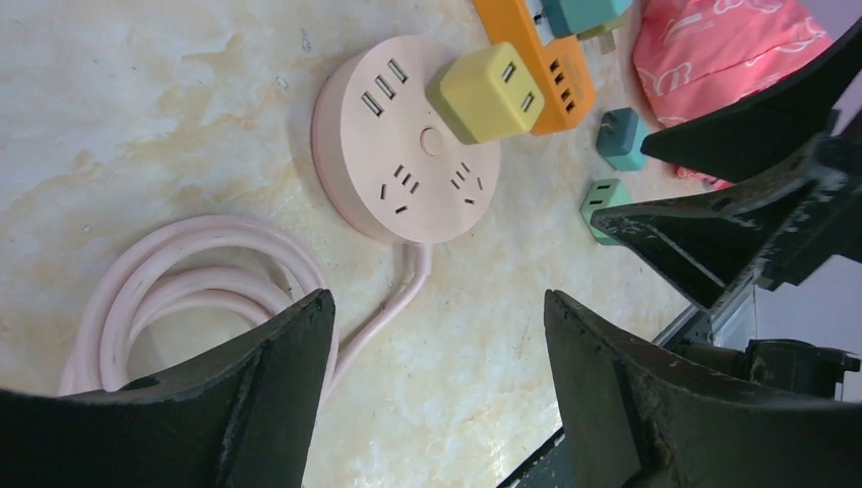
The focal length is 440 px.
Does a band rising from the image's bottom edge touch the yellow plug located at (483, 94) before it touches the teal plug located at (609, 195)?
No.
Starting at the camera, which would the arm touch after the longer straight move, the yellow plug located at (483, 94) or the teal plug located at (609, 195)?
The teal plug.
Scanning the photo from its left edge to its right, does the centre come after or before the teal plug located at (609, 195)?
Before.
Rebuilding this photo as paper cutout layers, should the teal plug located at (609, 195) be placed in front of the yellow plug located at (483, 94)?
No.
